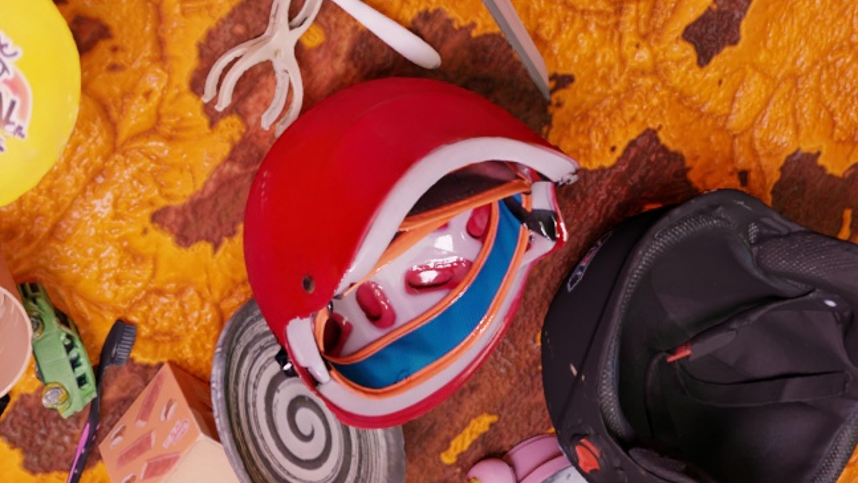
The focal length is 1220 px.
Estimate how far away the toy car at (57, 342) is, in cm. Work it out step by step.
Edge pixels: (37, 281), (65, 418)
Real size ≈ 8.6 cm
Size in pixels = √((65 - 37)² + (418 - 281)²) = 140 px
Depth = focal length · real size / size in pixels = 1220 · 8.6 / 140 = 74.9 cm
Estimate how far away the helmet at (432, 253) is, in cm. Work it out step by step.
Edge pixels: (494, 103), (304, 386)
Real size ≈ 21.3 cm
Size in pixels = √((494 - 304)² + (386 - 103)²) = 341 px
Depth = focal length · real size / size in pixels = 1220 · 21.3 / 341 = 76.2 cm
